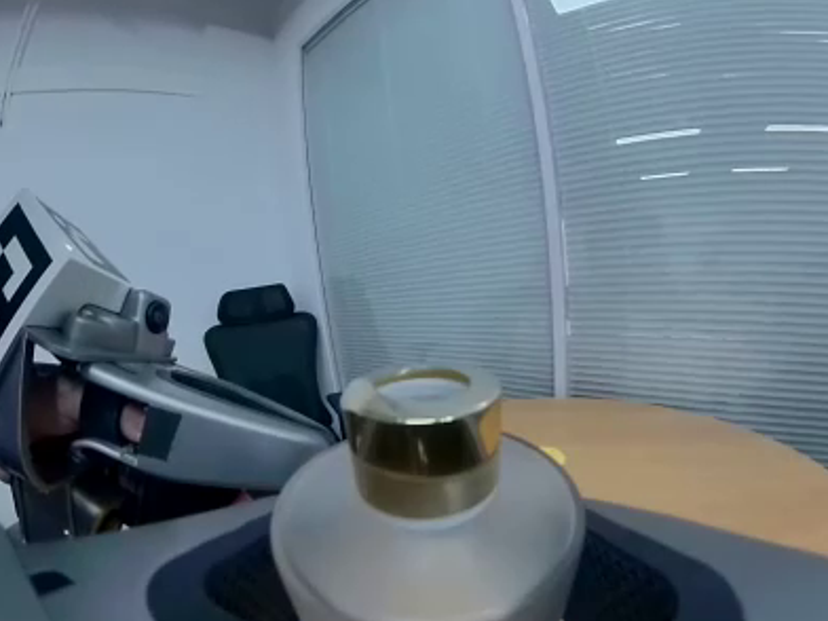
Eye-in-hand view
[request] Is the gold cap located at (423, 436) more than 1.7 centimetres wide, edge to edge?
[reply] Yes.
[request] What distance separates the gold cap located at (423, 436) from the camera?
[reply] About 6.0 centimetres.
